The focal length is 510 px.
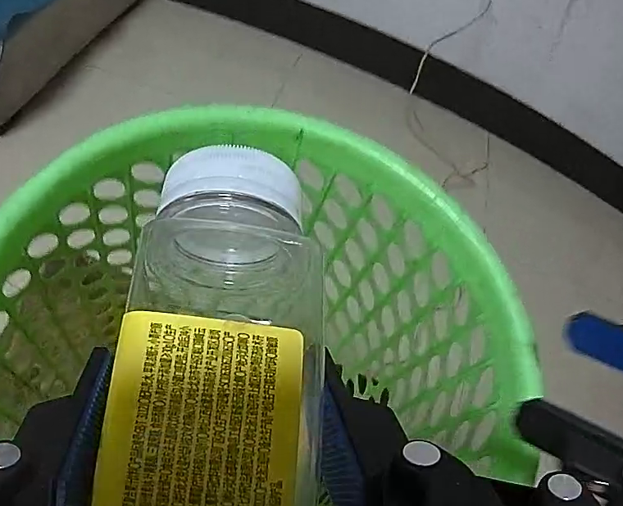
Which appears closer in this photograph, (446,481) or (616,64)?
(446,481)

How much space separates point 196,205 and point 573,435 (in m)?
0.135

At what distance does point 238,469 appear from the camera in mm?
85

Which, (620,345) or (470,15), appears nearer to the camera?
(620,345)

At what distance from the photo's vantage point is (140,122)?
23.5 cm

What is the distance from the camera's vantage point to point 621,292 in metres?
1.242

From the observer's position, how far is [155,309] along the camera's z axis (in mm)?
98

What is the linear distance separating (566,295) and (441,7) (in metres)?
0.785

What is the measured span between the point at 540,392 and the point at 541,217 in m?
1.191

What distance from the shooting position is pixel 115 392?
0.283 feet

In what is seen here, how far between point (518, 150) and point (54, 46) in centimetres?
128.4

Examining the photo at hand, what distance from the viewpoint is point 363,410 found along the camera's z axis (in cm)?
9.7

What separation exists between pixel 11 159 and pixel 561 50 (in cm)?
137.6

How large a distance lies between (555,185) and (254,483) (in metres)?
1.511

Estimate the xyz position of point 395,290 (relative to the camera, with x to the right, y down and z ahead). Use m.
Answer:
(0.052, 0.023, 0.307)

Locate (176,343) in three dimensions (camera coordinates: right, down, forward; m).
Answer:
(-0.025, 0.017, 0.092)

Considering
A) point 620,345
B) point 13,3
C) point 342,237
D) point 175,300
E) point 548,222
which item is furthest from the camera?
point 548,222

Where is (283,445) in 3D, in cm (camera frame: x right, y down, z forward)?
(-0.4, 3.6, 8.9)

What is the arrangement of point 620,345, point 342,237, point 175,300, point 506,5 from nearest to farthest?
1. point 175,300
2. point 620,345
3. point 342,237
4. point 506,5

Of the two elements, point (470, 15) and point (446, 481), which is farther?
point (470, 15)

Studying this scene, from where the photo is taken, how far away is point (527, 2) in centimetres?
108.5

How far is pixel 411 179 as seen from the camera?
0.270 m

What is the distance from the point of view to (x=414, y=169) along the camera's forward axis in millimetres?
273
